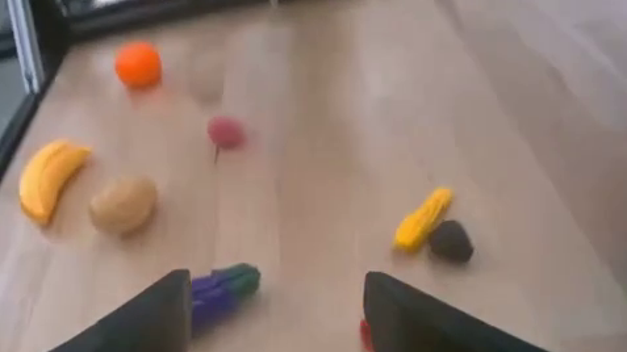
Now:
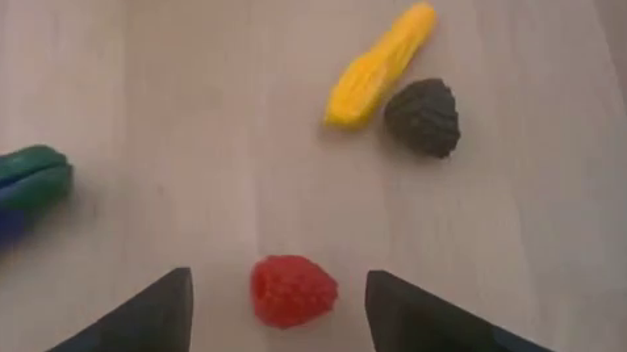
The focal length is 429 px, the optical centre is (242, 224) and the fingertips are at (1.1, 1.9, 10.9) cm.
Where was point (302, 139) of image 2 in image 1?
[381, 259]
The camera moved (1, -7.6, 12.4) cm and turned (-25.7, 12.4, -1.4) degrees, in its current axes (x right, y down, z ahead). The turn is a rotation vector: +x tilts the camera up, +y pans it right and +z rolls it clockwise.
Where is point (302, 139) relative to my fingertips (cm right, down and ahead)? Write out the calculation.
Same point in image 1: (381, 259)
Lens distortion: small
Without the rotation = (381, 259) rotated by (25.7, -12.4, 1.4) degrees = (289, 64)
Shift in y = 64 - 139 = -75 px
Pixels from centre = 64 - 224 = -160 px
Depth = (focal length × move down - pixels from centre × move ahead) / shift = (429 × (-7.6) - (-160) × 12.4) / (-75) = (-3260.4 - (-1984)) / (-75) = -1276.4 / (-75) = 17.0 cm
Right of the camera = (x - centre x) × depth / focal length = (302 - 242) × 17.0 / 429 = 2.4 cm
Down from the camera = (y - centre y) × depth / focal length = (139 - 224) × 17.0 / 429 = -3.4 cm
From the fingertips = (right, down, depth) - fingertips = (2.4, -3.4, 17.0) - (1.1, 1.9, 10.9) = (1.3, -5.3, 6.1) cm
Is that point where the fingertips would close? no
